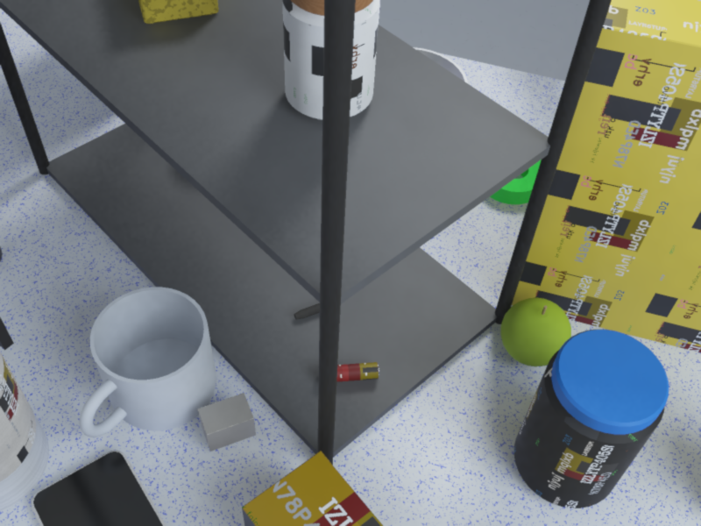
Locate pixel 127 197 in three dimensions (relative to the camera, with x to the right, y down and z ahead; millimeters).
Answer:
(-224, -66, 814)

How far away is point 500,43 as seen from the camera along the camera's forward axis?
2255 mm

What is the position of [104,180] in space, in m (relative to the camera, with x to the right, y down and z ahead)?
(-0.251, -0.085, 0.828)

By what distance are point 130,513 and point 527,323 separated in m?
0.351

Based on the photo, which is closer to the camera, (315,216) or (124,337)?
(315,216)

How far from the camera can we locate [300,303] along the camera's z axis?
739 millimetres

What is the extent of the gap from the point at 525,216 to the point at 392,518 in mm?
257

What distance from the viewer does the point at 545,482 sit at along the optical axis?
61.6 centimetres

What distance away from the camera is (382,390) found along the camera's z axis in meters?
0.686

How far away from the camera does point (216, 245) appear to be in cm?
77.9

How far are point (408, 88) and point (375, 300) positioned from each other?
216 mm

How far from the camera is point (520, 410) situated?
68.9cm

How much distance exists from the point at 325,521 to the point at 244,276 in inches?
11.01

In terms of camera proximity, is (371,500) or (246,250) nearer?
(371,500)

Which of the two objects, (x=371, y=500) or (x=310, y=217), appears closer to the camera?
(x=310, y=217)

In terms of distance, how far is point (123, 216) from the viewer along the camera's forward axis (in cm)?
79.8

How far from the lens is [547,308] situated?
0.690 metres
